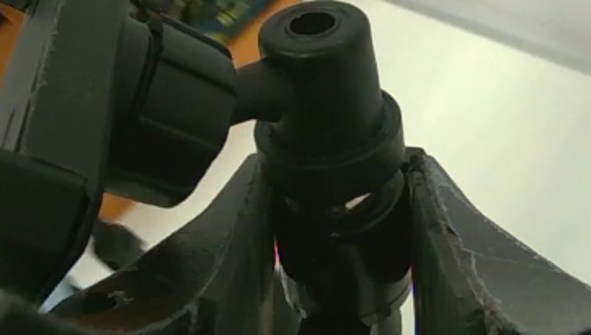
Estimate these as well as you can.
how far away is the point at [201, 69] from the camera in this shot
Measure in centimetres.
It's about 10.1 centimeters away.
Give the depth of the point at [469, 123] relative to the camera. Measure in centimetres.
Roughly 52.1 centimeters from the viewpoint.
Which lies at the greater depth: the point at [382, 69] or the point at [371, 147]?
The point at [382, 69], by depth.
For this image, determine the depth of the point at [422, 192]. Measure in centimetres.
Close to 11.7 centimeters.
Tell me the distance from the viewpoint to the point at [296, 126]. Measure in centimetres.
I'd estimate 11.2 centimeters.
